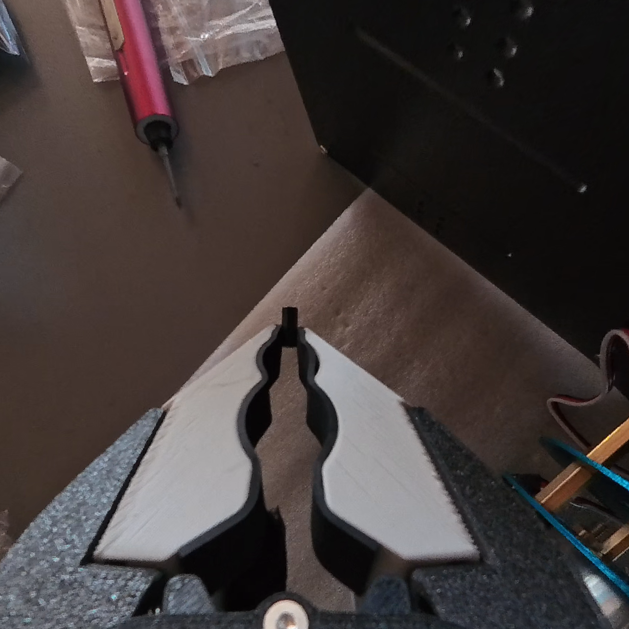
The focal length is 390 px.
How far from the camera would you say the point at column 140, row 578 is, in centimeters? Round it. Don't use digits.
five centimetres
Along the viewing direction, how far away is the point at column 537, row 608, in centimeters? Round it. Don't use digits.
five centimetres
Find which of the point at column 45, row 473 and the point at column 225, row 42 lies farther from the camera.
the point at column 225, row 42
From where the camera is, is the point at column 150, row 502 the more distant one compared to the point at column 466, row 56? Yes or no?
no
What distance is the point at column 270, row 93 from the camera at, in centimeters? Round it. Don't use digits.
twenty-one centimetres
